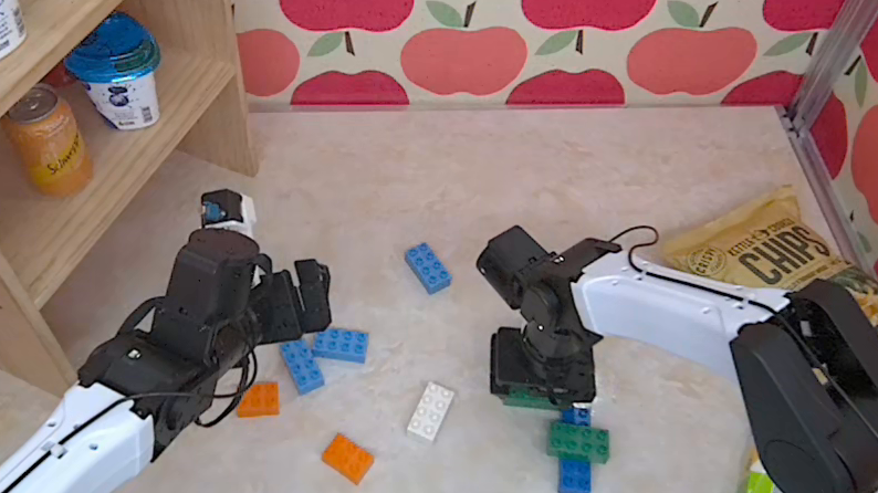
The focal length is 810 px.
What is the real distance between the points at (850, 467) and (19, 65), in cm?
67.2
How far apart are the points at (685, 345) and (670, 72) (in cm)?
72.9
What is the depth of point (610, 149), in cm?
119.5
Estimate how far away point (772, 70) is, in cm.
122.2
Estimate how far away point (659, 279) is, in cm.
63.7
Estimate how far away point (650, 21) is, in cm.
116.3
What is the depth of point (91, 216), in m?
0.844
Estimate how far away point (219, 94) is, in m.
0.977
